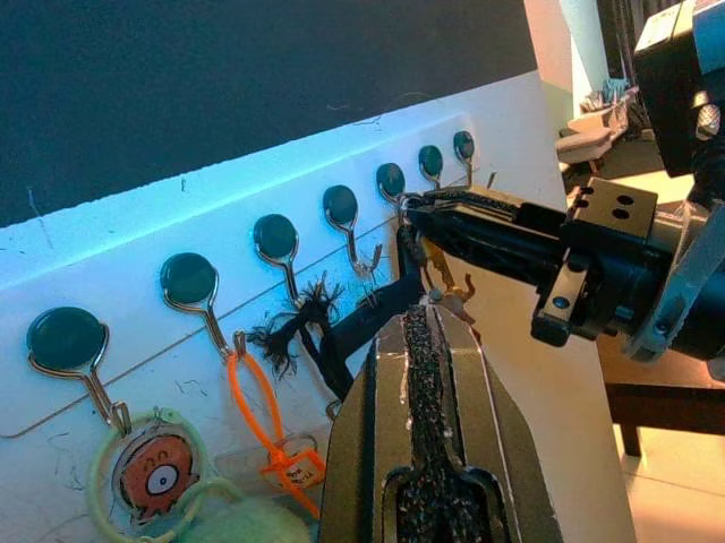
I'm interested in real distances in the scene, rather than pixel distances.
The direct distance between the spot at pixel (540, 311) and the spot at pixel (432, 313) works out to 9.0 centimetres.
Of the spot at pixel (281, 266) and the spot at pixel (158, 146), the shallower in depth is the spot at pixel (158, 146).
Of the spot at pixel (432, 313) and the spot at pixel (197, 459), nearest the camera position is the spot at pixel (432, 313).
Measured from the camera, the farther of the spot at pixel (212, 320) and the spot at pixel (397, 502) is the spot at pixel (212, 320).
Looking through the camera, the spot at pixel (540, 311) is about 17.5 centimetres away.
